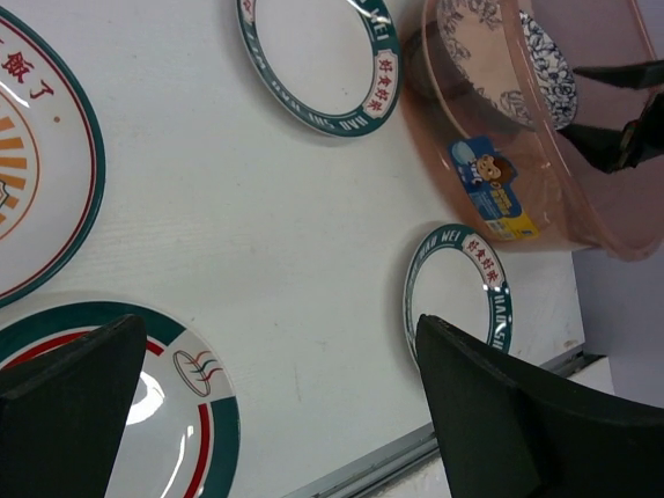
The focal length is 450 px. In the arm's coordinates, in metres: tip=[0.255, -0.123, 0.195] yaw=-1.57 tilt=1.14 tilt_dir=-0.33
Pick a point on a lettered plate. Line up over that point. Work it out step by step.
Lettered plate: pixel (323, 48)
Where the gripper would land: (120, 334)
Error right in the picture: about 0.174 m
Error up in the picture: about 0.281 m
Picture right, in the arm's axes = (cos(yaw), sin(yaw)) = (cos(-1.57), sin(-1.57)) = (0.001, -1.000)
Picture up, in the arm's axes = (-sin(yaw), cos(yaw)) = (1.000, 0.001)
Move = error right * picture right + error up * picture up = 0.174 * (0.001, -1.000) + 0.281 * (1.000, 0.001) = (0.281, -0.174) m
Target = tip + move = (0.255, -0.123) + (0.281, -0.174) = (0.536, -0.297) m
Distance to move = sqrt(0.281^2 + (-0.174)^2) = 0.331 m
Lined up already (within 0.02 m)? 0.331 >= 0.02, so no
